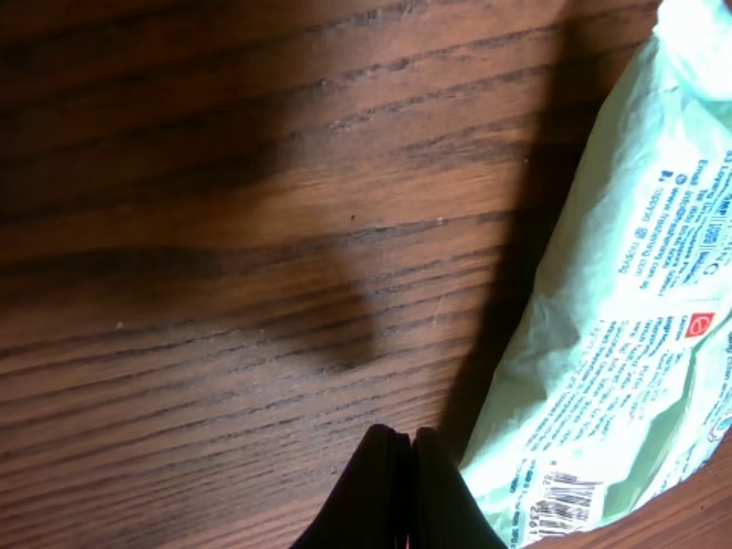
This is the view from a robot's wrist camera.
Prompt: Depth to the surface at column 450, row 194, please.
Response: Close to 8.7 cm.

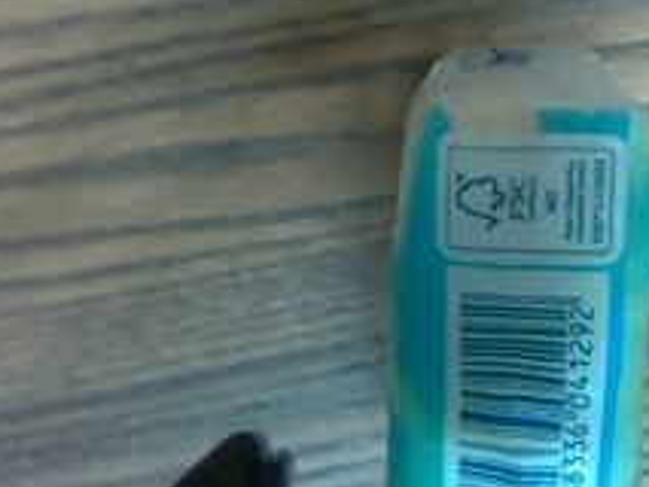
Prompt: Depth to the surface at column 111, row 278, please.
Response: Close to 15.8 cm.

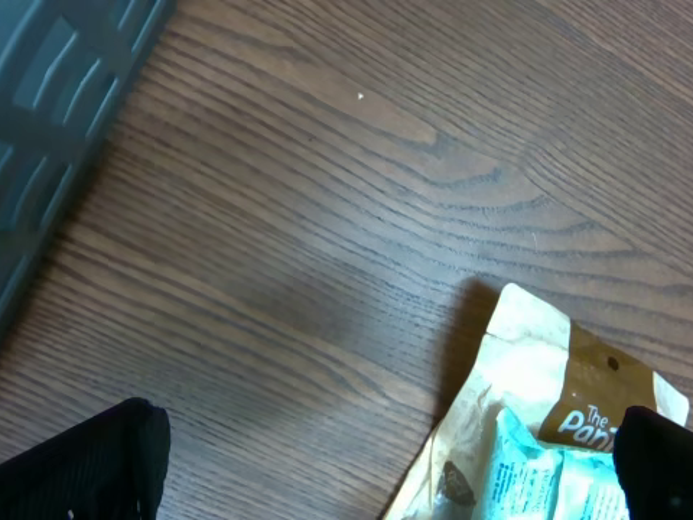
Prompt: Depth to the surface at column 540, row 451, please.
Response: Close to 20.4 cm.

